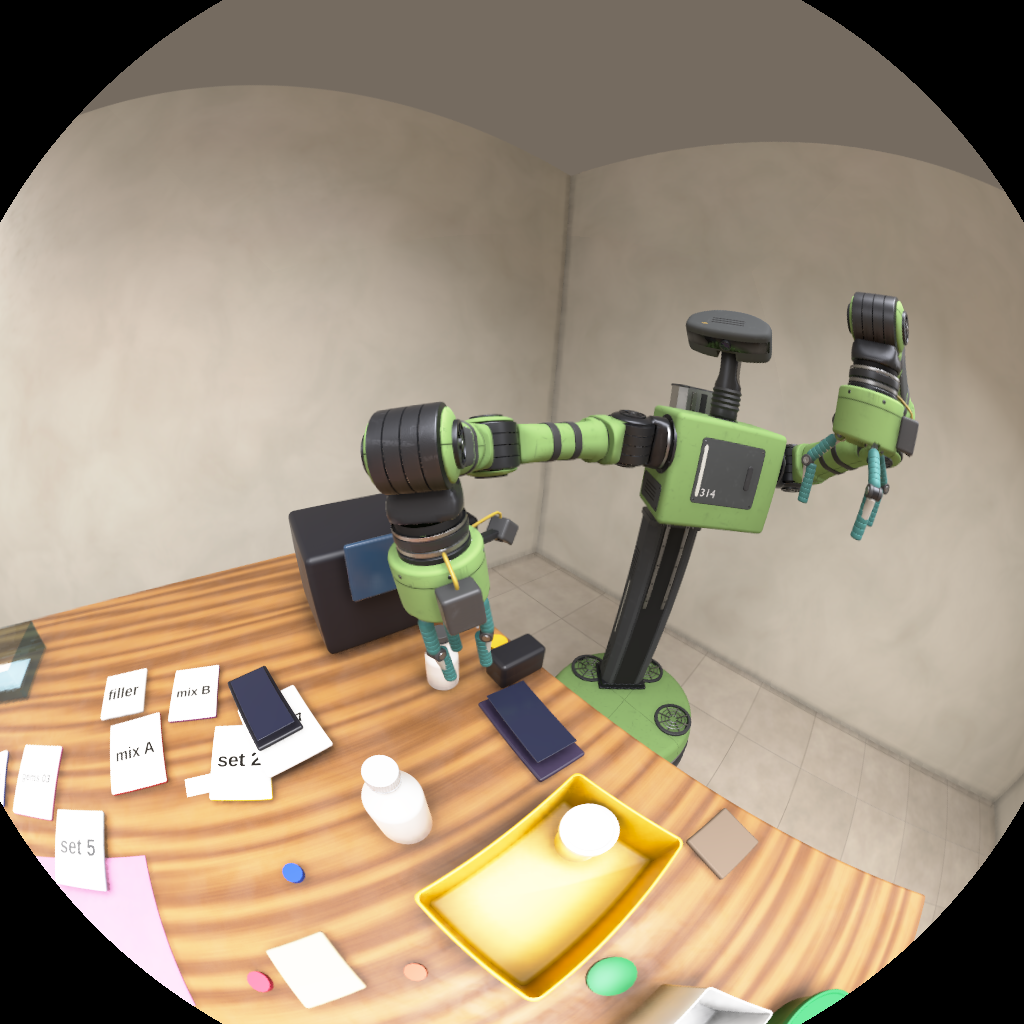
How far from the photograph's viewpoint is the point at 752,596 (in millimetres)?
1356

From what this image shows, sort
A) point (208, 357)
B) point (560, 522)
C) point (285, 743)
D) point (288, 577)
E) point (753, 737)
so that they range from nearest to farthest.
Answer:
point (285, 743), point (288, 577), point (208, 357), point (753, 737), point (560, 522)

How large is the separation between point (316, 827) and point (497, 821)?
0.222 m

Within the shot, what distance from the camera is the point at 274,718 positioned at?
0.362 meters

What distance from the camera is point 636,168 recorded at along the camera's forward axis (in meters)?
1.191

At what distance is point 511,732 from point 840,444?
28.63 inches

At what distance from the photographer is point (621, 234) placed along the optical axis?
4.676 feet

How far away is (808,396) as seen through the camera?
1.011m

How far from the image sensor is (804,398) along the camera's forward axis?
102.7 centimetres

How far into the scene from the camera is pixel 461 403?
1694mm

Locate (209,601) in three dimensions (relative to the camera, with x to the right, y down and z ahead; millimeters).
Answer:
(-685, 203, 579)

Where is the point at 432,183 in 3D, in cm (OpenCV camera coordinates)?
(-36.6, -151.1, 110.5)

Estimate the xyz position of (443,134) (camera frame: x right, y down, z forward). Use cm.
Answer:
(-33.0, -182.1, 98.4)

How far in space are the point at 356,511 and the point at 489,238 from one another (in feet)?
5.222

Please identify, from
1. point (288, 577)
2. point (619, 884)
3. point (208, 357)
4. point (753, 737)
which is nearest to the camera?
point (619, 884)

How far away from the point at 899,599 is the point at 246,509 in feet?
8.914

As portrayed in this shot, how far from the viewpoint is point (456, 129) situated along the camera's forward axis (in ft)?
3.279

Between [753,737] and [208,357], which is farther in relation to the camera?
[753,737]

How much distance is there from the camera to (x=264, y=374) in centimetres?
105.2

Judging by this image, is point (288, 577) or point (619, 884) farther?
point (288, 577)

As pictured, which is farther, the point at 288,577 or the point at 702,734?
the point at 702,734

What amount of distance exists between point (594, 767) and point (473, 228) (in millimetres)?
1996

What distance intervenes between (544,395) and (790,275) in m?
1.503
